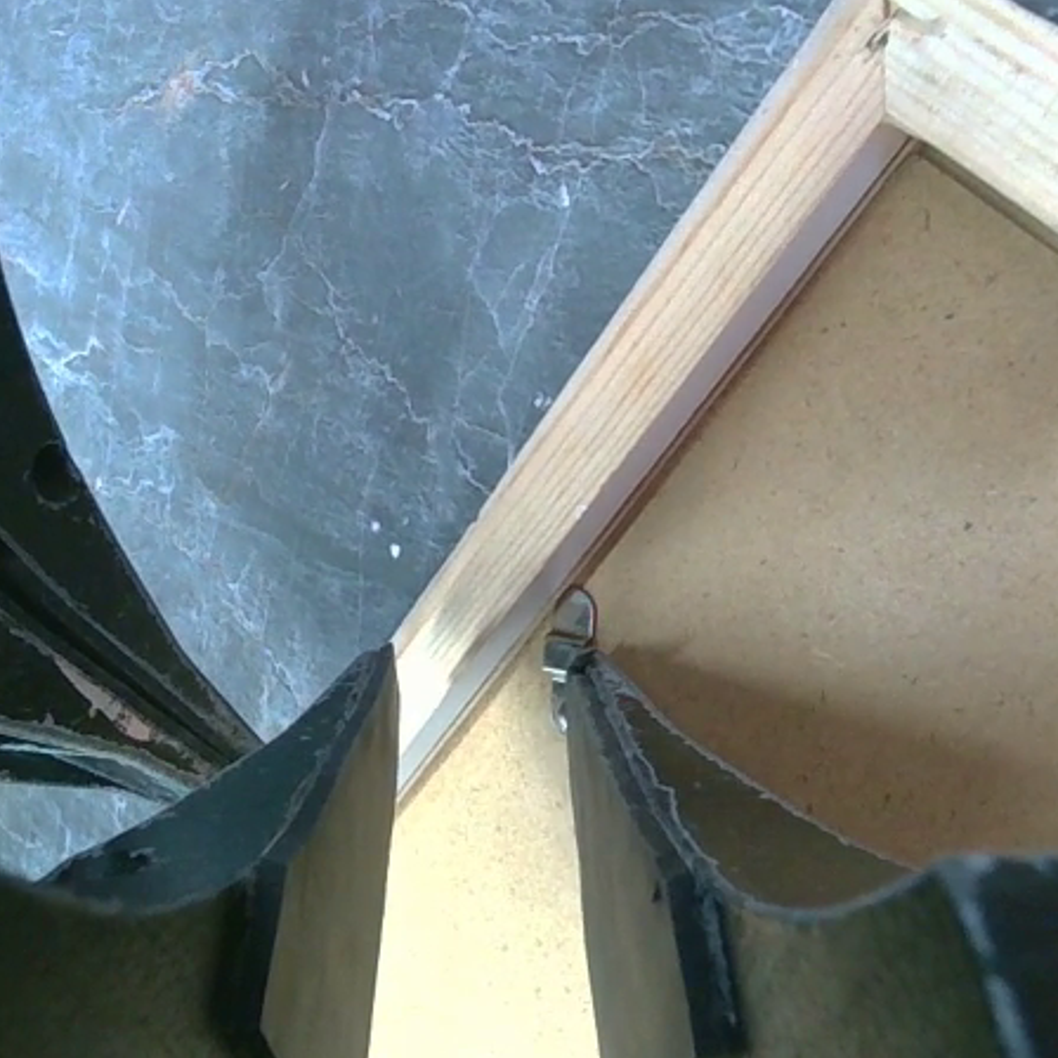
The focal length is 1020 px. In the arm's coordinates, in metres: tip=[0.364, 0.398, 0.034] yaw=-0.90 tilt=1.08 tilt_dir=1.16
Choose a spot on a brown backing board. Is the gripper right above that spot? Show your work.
Brown backing board: pixel (1007, 586)
Going straight down, the gripper lands at: (540, 663)
Gap right in the image ≈ 0.068 m
Gap up in the image ≈ 0.013 m
Image right, in the arm's axes = (cos(yaw), sin(yaw)) = (cos(-0.90), sin(-0.90)) = (0.622, -0.783)
Image up, in the arm's axes = (-sin(yaw), cos(yaw)) = (0.783, 0.622)
Move = gap right · image right + gap up · image up = 0.068 · (0.622, -0.783) + 0.013 · (0.783, 0.622) = (0.052, -0.045) m
Target = tip + move = (0.364, 0.398) + (0.052, -0.045) = (0.416, 0.353) m
Distance to move = √(0.052² + (-0.045)²) = 0.069 m
Lined up (within 0.02 m)? 0.069 ≥ 0.02, so no
